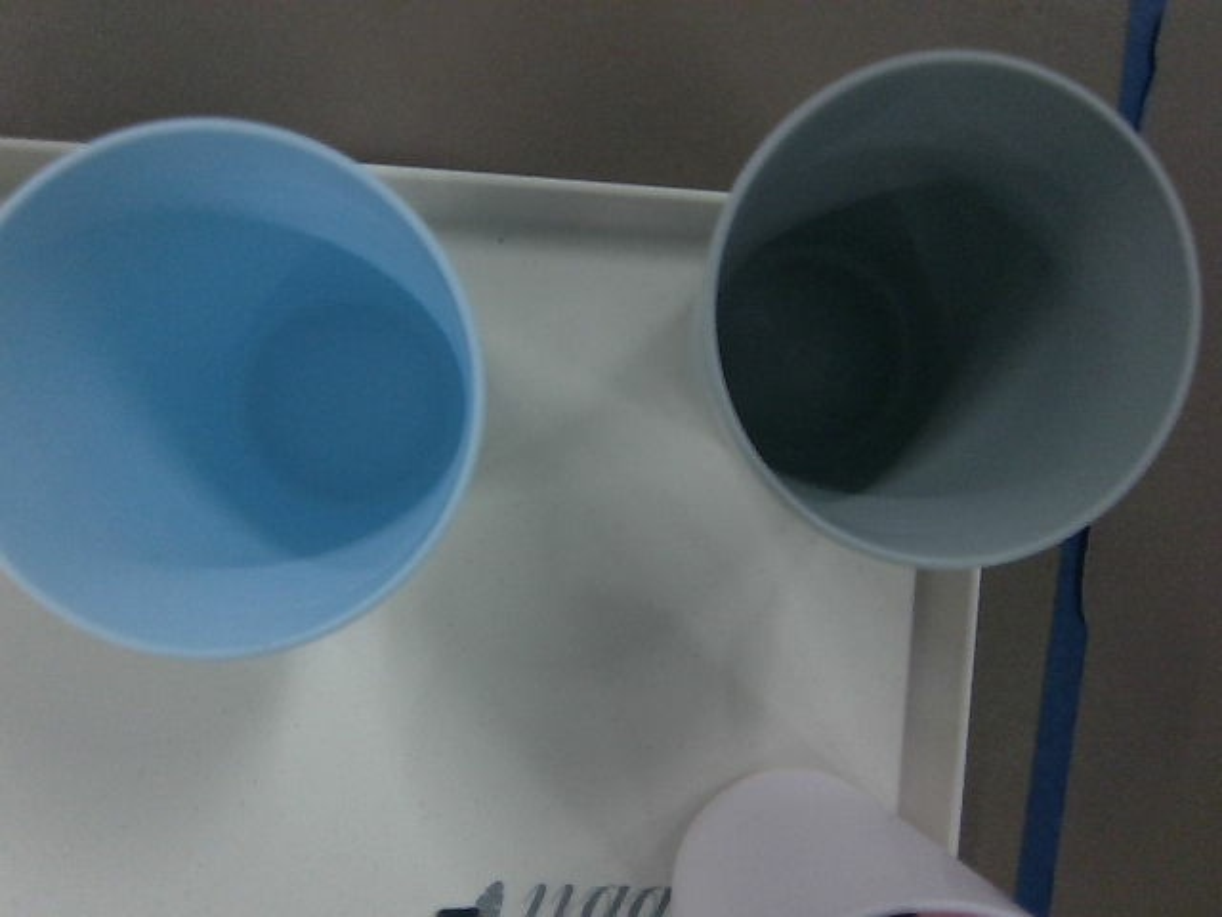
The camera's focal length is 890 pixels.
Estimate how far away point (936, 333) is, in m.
0.201
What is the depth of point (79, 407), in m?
0.149
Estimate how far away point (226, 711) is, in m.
0.210
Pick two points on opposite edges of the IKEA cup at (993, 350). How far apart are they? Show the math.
Real span ≈ 7.5 cm
Edges: (775, 132), (1129, 486)
Span in the image = √((1129 − 775)² + (486 − 132)²) = 501 px
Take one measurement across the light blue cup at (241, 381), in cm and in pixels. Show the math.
Real span ≈ 7.5 cm
Edges: (241, 123), (241, 654)
Span in the image = 654 − 123 = 531 px
